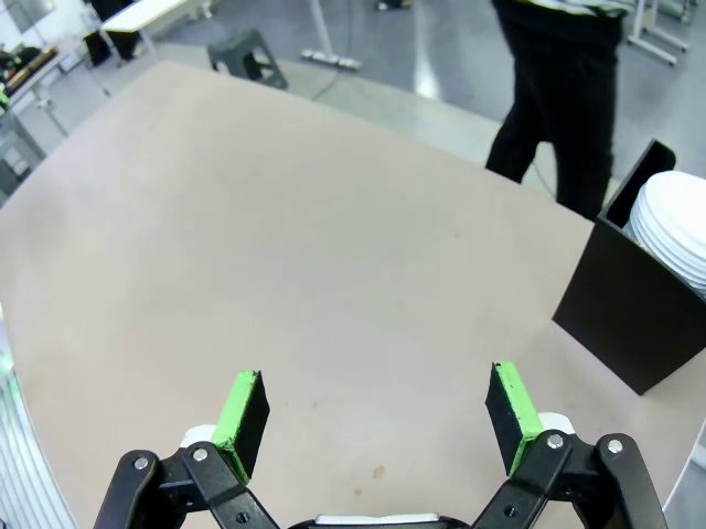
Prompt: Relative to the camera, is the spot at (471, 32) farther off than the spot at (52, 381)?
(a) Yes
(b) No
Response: (a)

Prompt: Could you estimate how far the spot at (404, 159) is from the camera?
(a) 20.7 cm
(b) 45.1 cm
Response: (b)

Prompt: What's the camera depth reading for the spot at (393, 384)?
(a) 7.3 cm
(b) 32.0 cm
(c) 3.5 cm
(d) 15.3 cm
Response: (b)

